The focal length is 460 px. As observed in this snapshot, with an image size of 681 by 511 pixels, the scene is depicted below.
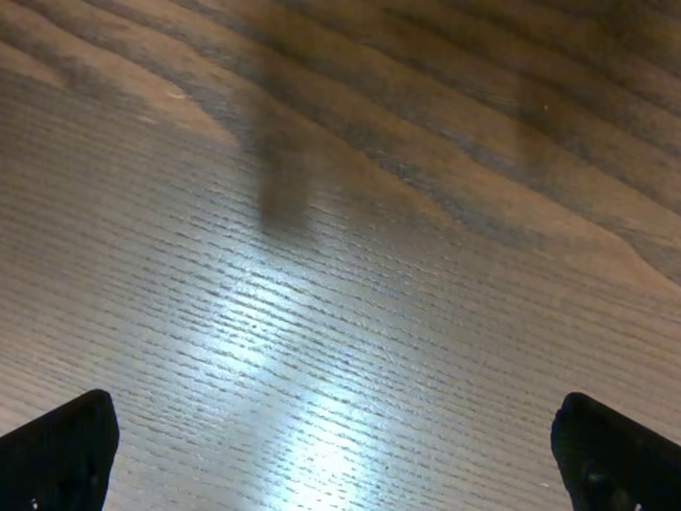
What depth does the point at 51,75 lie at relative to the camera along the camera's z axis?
145 millimetres

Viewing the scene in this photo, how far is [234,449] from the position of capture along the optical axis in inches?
7.09

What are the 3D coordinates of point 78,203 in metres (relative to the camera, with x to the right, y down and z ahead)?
(-0.090, -0.018, 0.156)

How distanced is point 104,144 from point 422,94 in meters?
0.104

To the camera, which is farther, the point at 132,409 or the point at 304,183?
the point at 132,409

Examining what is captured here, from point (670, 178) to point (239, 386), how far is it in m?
0.163

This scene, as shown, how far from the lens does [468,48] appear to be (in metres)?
0.139

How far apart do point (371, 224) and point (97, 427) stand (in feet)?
0.318

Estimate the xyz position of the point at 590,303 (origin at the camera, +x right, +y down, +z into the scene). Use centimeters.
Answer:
(8.6, 1.6, 15.9)

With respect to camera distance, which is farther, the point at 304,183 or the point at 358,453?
the point at 358,453

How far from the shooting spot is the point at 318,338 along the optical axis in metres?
0.166

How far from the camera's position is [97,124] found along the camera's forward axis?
148 millimetres

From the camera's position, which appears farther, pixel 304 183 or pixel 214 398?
pixel 214 398

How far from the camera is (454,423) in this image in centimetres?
17.3

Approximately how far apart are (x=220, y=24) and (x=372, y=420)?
146mm

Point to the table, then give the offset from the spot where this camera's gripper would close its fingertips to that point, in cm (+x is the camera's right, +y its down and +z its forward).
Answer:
(371,213), offset (1.3, -4.8, 5.8)

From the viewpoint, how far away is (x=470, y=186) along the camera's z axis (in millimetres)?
149

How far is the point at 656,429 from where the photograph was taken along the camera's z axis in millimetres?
171
